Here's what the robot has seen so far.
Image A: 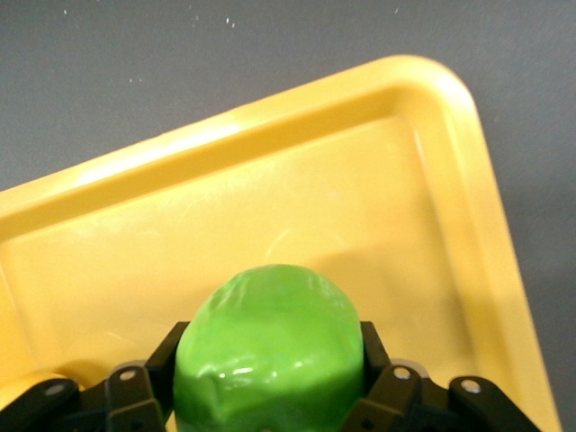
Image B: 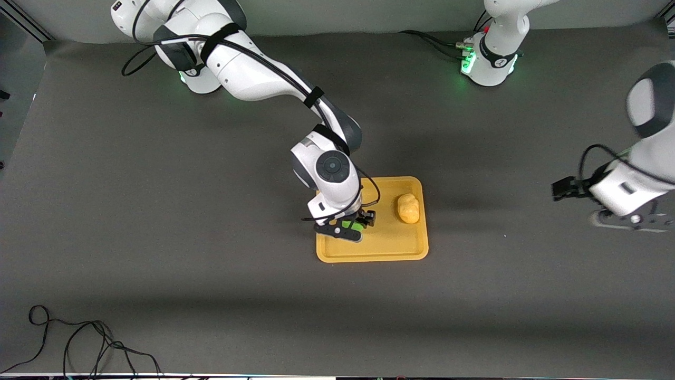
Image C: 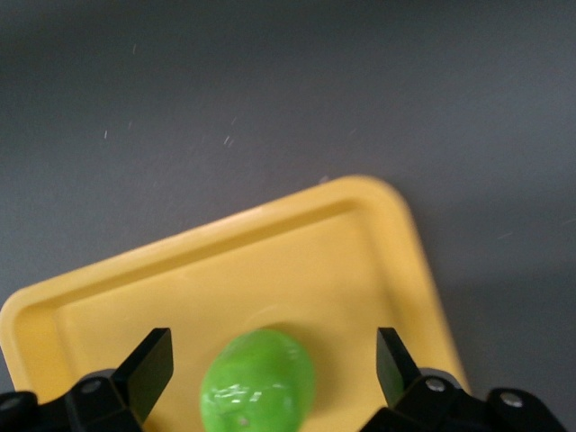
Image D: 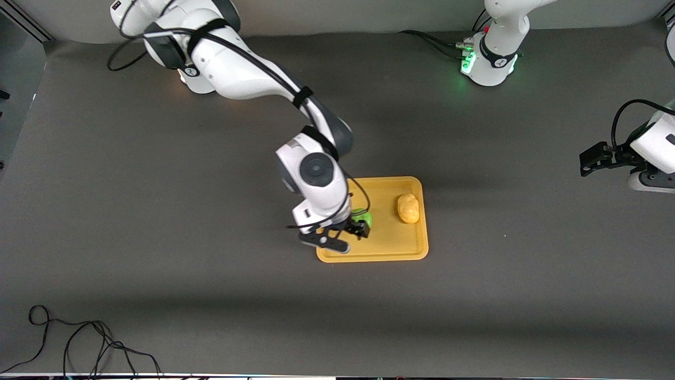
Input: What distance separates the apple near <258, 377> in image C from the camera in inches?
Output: It's roughly 8 in from the lens.
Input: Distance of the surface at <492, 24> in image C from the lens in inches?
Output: Depth: 10 in.
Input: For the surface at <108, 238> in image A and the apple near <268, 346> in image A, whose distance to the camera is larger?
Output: The surface at <108, 238> in image A lies farther out.
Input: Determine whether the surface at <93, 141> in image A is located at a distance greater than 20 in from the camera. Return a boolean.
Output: False
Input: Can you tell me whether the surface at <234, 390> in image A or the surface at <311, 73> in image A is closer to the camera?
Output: The surface at <234, 390> in image A is nearer.
